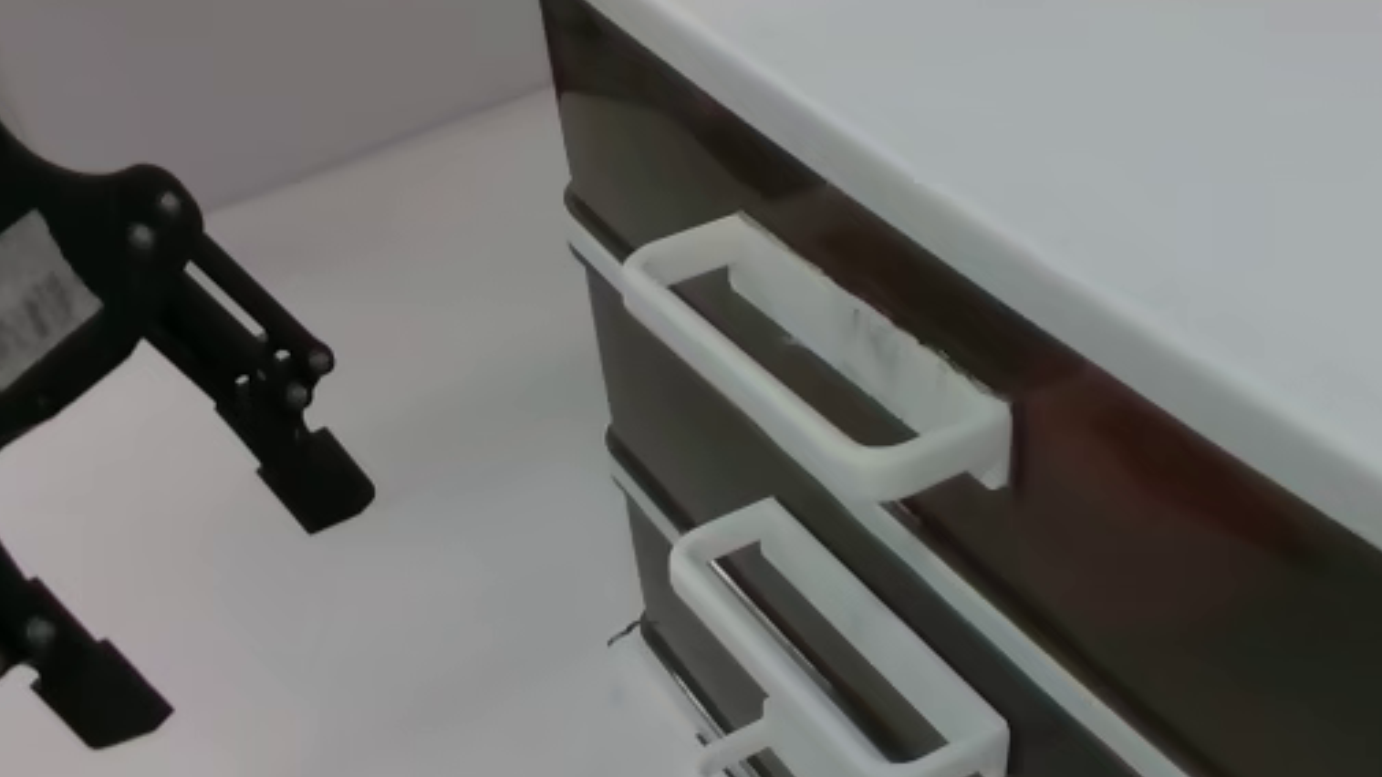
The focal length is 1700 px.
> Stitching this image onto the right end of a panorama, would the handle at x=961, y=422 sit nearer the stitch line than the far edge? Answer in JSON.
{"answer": "no"}
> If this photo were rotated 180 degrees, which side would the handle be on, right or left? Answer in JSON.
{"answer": "left"}
